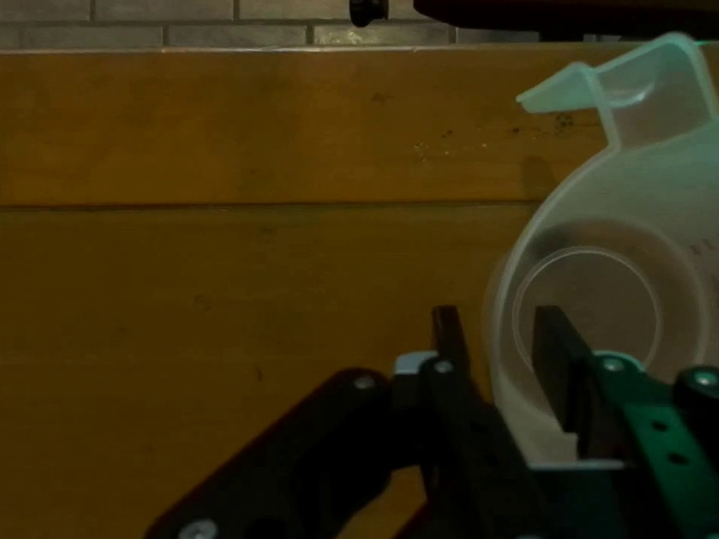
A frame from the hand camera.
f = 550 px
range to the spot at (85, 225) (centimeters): 30
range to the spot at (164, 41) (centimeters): 128
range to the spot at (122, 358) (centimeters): 30
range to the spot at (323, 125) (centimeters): 29
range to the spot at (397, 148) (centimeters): 29
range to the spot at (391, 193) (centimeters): 29
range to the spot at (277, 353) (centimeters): 29
